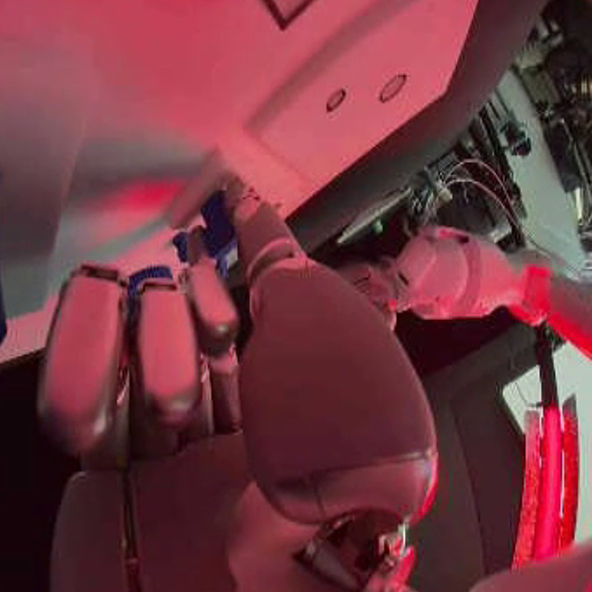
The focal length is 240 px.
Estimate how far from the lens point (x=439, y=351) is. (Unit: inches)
Approximately 93.9 in.
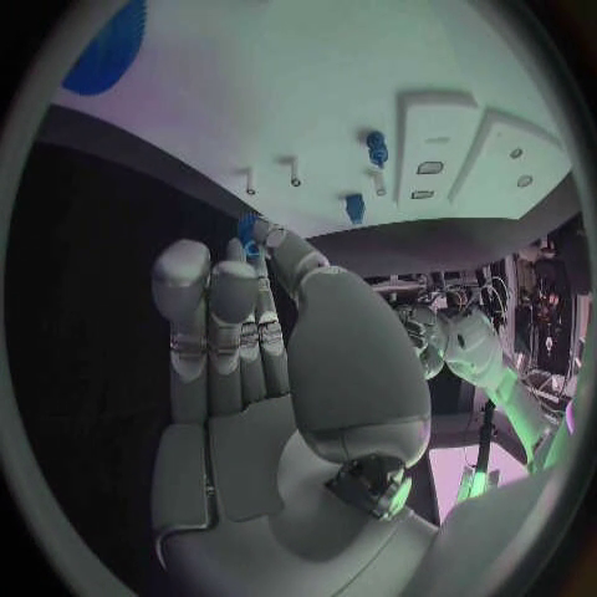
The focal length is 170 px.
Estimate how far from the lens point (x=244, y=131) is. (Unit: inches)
Approximately 3.5 in.
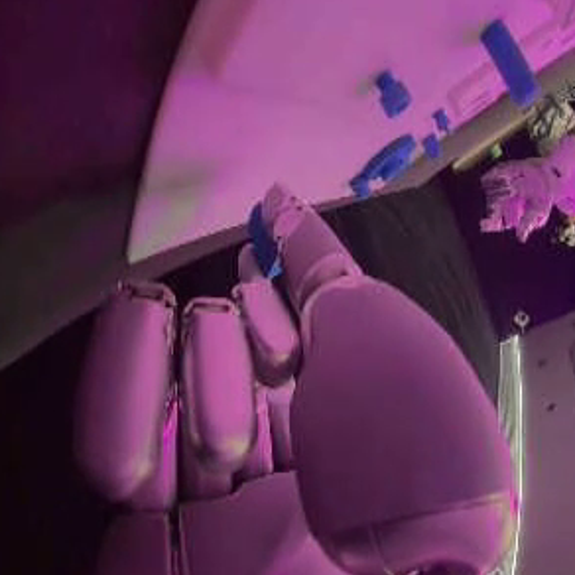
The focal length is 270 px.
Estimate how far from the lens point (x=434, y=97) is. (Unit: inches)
Approximately 6.9 in.
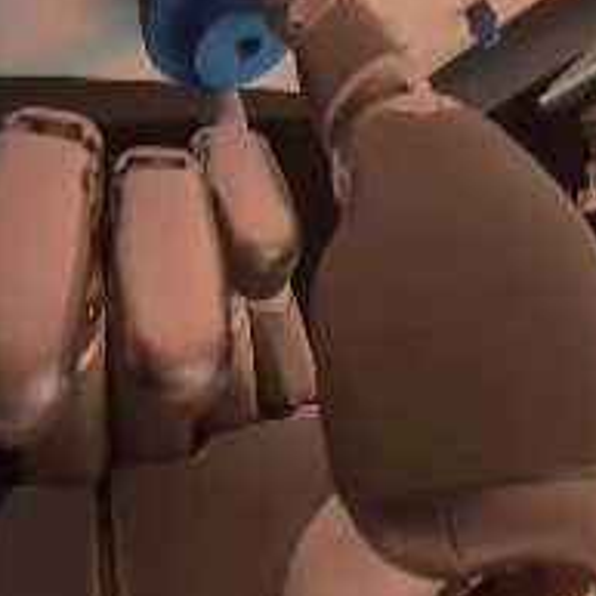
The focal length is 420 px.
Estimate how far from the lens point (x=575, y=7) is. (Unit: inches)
Approximately 11.9 in.
